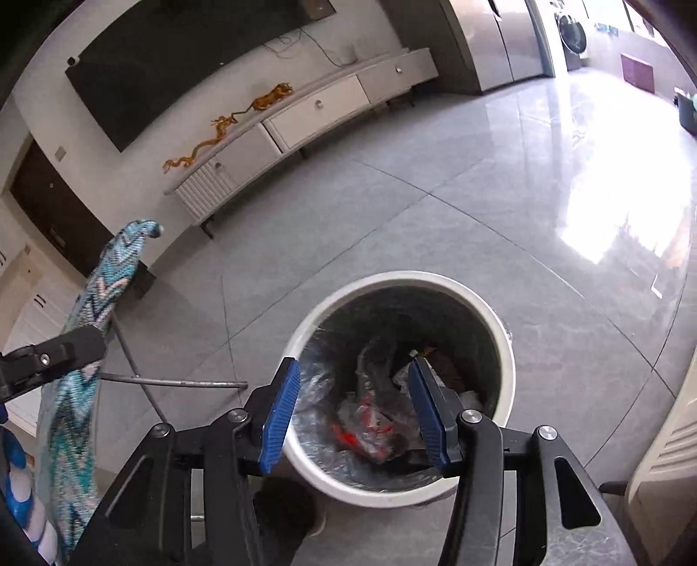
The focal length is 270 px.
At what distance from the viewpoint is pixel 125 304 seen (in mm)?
1640

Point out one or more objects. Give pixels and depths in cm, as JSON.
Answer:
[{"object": "white bin", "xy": [500, 330], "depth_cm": 21.3}]

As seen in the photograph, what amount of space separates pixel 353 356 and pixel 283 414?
0.909 feet

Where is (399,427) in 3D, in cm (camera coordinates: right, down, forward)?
(5.7, 16.4, 30.6)

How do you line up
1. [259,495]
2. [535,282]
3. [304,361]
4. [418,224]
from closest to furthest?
[304,361], [259,495], [535,282], [418,224]

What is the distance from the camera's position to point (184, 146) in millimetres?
1181

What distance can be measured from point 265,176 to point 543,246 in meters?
1.46

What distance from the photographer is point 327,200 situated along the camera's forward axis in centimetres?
101.1

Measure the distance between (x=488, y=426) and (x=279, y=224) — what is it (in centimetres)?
110.5

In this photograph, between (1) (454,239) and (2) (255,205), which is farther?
(2) (255,205)

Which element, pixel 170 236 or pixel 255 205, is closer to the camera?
pixel 255 205

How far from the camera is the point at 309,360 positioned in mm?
318

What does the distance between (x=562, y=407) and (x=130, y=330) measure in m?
2.06

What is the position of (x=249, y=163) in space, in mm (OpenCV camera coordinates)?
(-554, -713, 1232)

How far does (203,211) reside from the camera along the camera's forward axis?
49.94 inches

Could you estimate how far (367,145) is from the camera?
3.945 feet

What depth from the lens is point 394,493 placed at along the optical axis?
172mm

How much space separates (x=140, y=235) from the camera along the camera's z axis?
1.091 feet
